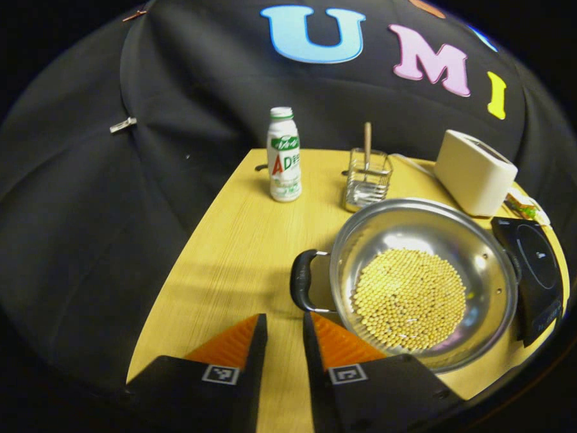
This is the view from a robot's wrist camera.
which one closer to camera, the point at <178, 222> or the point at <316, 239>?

Closer: the point at <316, 239>

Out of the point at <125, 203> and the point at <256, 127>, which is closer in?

The closer one is the point at <125, 203>.

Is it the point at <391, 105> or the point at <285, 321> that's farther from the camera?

That would be the point at <391, 105>.

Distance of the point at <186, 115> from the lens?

The camera is 539 mm from the point at <186, 115>.

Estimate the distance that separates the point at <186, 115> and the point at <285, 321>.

Around 687 mm, point to point.

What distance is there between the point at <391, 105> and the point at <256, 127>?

It comes to 483 mm.

